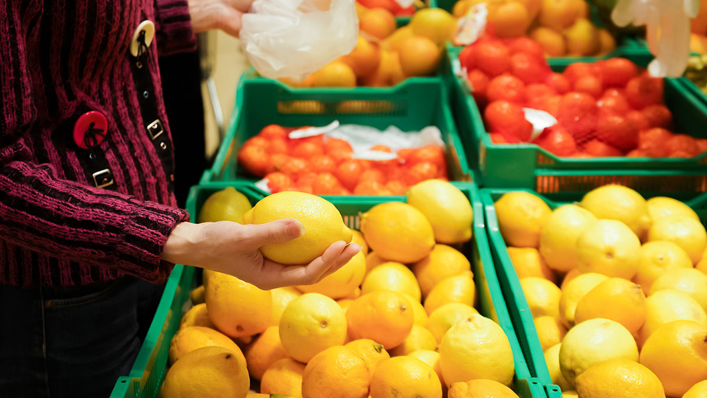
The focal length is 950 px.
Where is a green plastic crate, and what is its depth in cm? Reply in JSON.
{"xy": [342, 109], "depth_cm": 163.0}
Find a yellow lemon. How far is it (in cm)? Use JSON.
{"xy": [312, 222], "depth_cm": 87.0}
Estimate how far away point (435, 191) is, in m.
1.207
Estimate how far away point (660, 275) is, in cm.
112.0
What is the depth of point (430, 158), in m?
1.444
